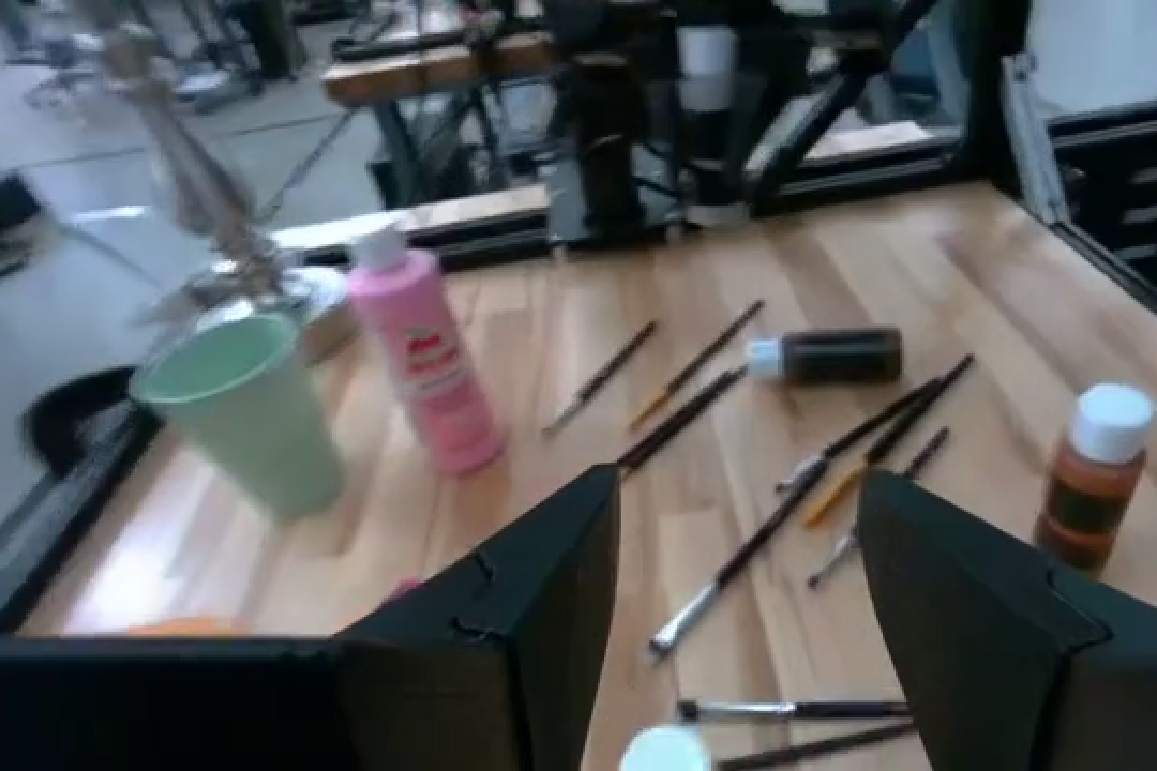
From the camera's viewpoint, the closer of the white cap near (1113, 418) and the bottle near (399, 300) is the white cap.
